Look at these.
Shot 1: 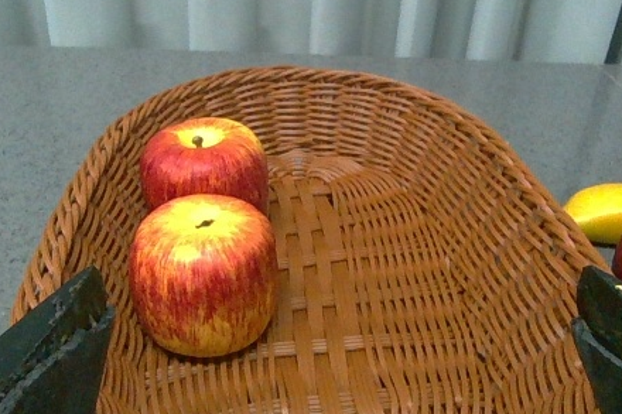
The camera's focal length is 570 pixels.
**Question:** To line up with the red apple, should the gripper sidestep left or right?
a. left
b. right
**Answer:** a

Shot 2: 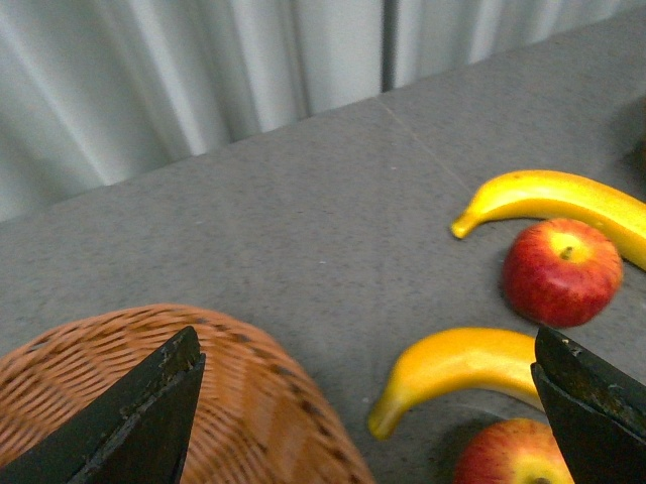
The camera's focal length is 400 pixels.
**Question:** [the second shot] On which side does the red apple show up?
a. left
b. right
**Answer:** b

